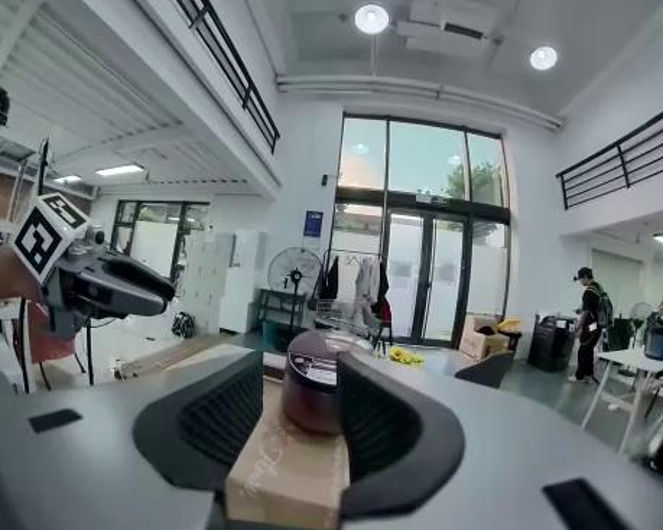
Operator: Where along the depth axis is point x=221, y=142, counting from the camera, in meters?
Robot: 1.97 m
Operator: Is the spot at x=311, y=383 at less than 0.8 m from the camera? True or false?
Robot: true
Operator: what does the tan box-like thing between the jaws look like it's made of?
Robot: cardboard or brown paper
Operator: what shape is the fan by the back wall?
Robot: The fan's head is round.
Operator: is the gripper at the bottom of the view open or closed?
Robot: open, jaws apart
